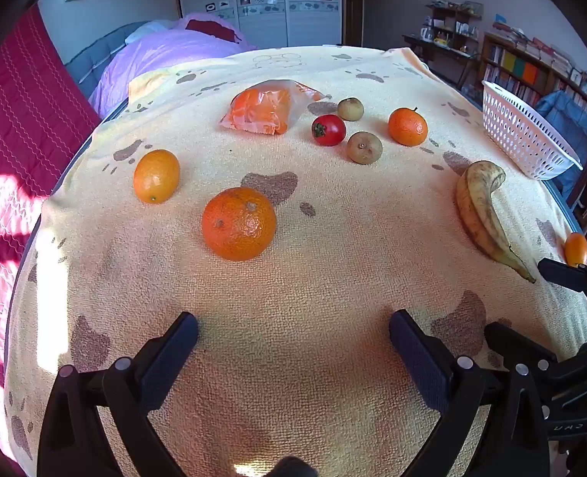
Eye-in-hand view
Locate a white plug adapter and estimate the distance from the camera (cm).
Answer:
No white plug adapter visible
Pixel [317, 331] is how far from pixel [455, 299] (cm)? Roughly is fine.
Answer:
Approx. 8 centimeters
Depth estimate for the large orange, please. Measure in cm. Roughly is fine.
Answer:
Approx. 11 centimeters
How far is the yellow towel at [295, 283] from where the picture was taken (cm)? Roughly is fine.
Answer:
Approx. 12 centimeters
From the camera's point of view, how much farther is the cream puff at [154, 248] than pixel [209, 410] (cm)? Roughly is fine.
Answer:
No cream puff visible
